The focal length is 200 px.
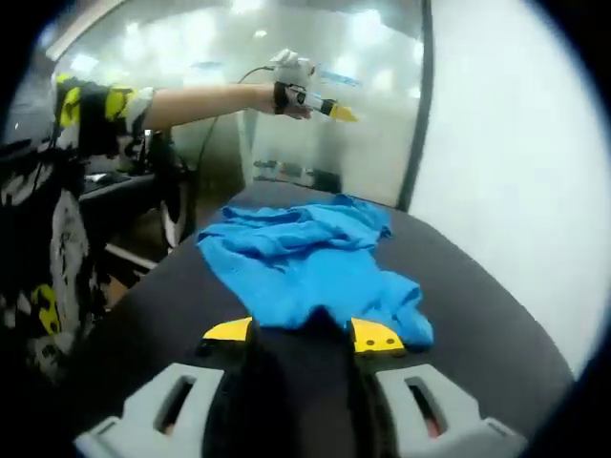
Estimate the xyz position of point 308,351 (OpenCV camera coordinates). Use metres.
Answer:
(0.004, 0.094, 0.133)

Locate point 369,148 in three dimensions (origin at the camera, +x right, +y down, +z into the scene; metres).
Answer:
(0.302, -0.367, 0.840)

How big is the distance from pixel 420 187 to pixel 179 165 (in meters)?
1.080

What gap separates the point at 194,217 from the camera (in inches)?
36.69

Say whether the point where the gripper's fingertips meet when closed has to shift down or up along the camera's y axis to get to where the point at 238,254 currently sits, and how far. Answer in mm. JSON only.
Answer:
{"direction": "up", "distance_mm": 25}

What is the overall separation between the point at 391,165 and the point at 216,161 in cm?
83.8

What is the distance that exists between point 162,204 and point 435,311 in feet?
3.008

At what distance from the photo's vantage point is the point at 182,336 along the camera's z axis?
116 millimetres

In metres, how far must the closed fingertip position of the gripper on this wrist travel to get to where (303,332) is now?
0.040

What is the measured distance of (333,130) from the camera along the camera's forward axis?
81.3 cm

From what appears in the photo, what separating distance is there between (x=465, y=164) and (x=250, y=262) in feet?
2.430

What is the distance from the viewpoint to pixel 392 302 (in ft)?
0.504

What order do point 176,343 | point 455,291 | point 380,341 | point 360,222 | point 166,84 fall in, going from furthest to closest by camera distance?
point 166,84, point 360,222, point 455,291, point 176,343, point 380,341

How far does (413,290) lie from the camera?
0.158m

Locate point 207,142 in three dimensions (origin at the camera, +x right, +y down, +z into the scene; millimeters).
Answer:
(-460, -410, 823)

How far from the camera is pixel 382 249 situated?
1.165ft

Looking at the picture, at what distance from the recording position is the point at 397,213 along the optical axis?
761 millimetres

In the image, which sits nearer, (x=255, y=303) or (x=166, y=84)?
(x=255, y=303)

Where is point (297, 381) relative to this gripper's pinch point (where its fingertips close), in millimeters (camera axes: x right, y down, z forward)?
(-16, 47, -21)

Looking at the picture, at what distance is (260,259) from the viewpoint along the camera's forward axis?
0.765 ft

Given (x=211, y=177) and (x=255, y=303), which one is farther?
(x=211, y=177)

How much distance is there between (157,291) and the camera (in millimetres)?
149

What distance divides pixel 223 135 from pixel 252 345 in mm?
946

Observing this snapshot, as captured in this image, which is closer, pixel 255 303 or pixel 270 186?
pixel 255 303

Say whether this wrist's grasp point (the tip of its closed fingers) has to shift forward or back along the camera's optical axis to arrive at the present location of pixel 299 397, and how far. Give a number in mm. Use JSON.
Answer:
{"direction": "back", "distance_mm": 33}

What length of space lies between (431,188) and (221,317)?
0.873 metres

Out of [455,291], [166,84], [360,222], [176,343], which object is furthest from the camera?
[166,84]
